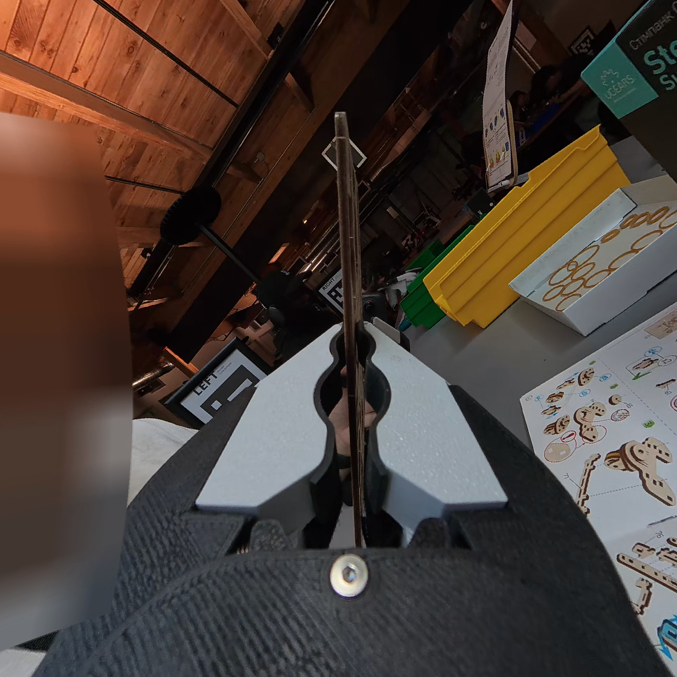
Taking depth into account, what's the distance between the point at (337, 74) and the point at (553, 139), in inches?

about 117.0 inches

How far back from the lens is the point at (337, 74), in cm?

about 456.0 centimeters

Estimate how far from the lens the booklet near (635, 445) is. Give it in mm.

about 165 millimeters

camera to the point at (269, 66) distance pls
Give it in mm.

about 3350 millimeters

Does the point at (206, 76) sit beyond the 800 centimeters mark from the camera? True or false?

false

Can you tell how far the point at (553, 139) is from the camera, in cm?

about 339.1 centimeters

